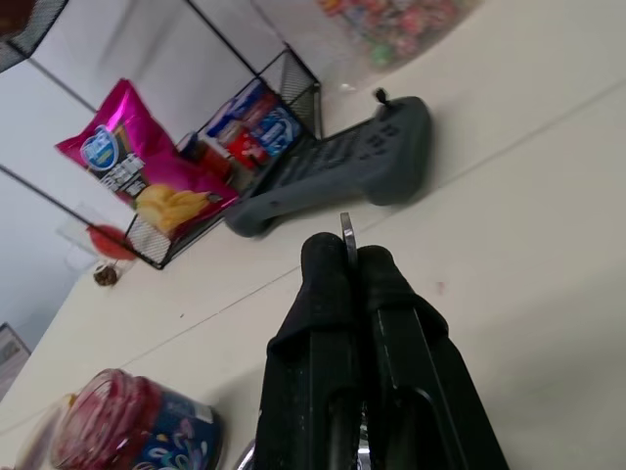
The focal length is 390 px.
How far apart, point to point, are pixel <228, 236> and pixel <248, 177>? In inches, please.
My estimate is 4.0 in.

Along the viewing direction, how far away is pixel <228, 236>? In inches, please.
It's roughly 17.8 in from the lens.

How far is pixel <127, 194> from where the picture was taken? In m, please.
The camera is 0.476 m from pixel <127, 194>.

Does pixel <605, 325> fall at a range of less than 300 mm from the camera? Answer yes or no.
yes

